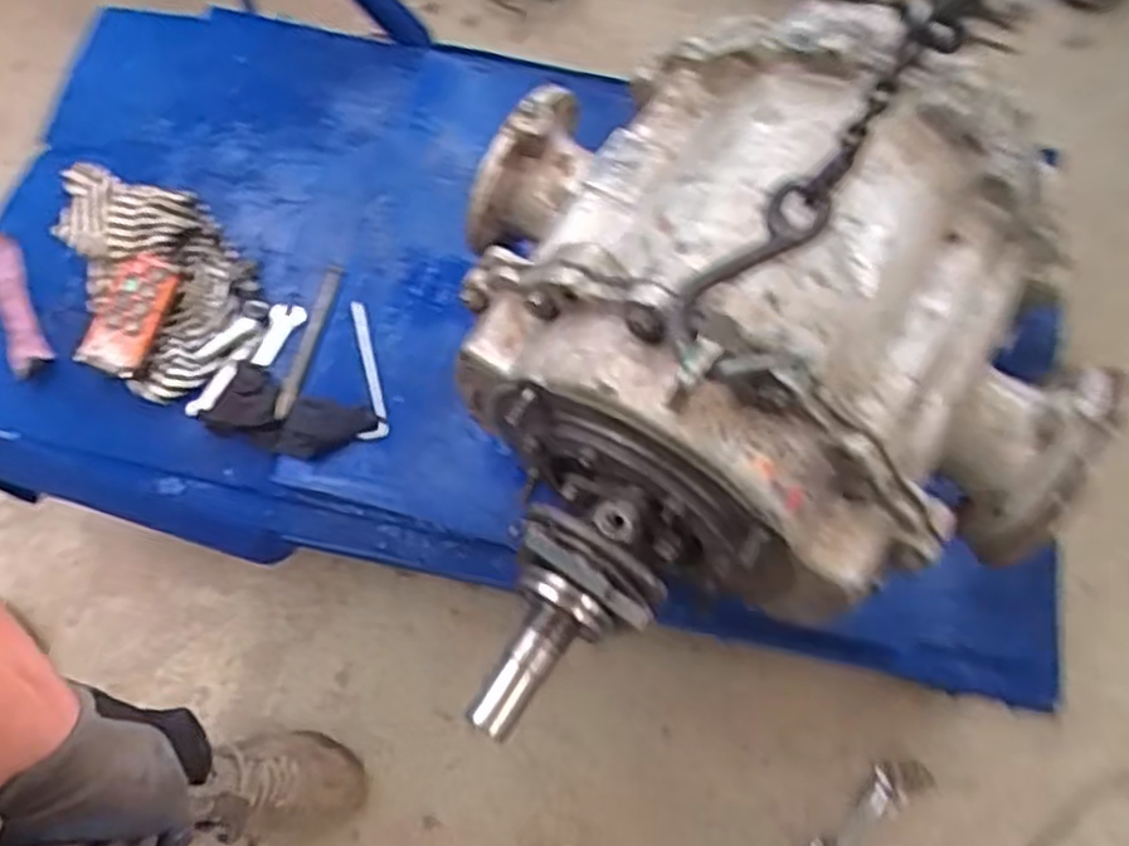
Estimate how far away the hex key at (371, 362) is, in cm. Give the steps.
Edge pixels: (363, 304), (373, 441)
Real span: about 17.9 cm
Apparent span = sqrt((373 - 363)^2 + (441 - 304)^2) = 137 px
Focal length: about 850 px
Depth = focal length * real span / apparent span = 850 * 17.9 / 137 = 111.1 cm
